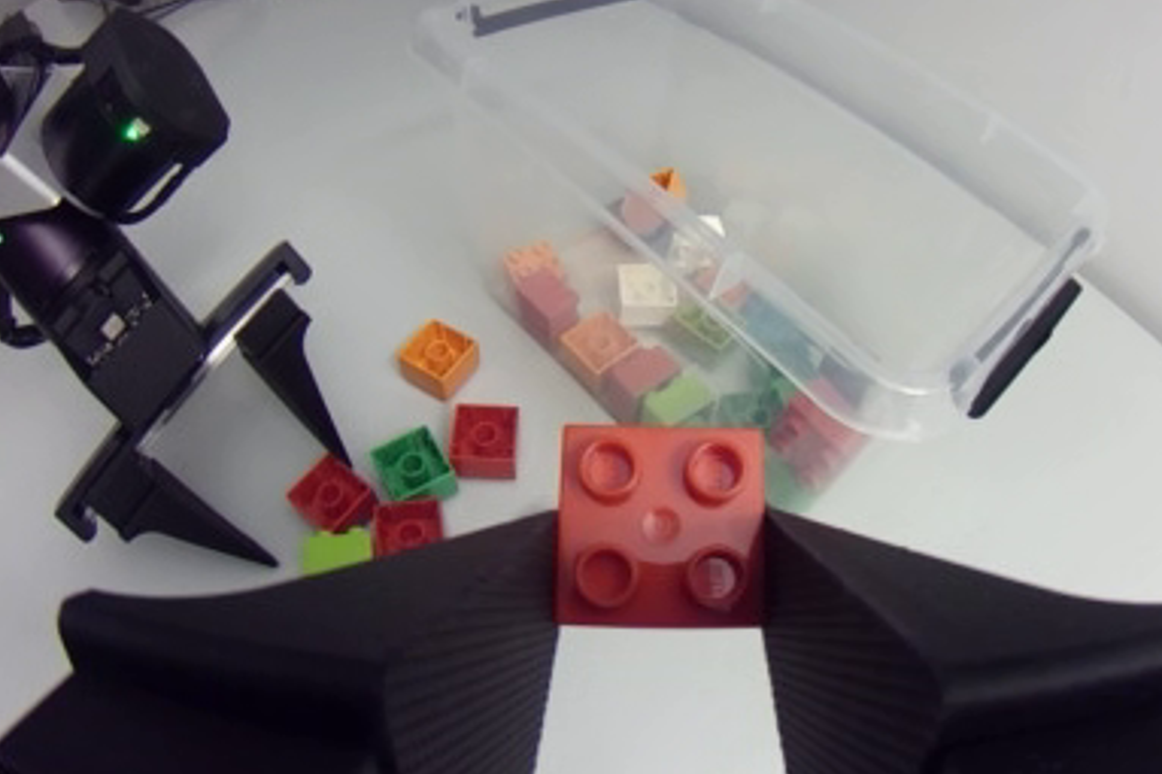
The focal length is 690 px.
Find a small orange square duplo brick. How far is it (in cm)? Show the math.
Position in the image: (659, 496)
Edges: (659, 429), (659, 626)
Size in pixels = 626 − 429 = 197 px
Physical size ≈ 2.9 cm
Distance = focal length × physical size ÷ size in pixels = 690 × 2.9 ÷ 197 = 10.2 cm
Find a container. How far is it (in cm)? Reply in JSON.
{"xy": [863, 226], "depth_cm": 35.7}
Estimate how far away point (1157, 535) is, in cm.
35.2
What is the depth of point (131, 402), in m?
0.180
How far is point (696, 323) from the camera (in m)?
0.241
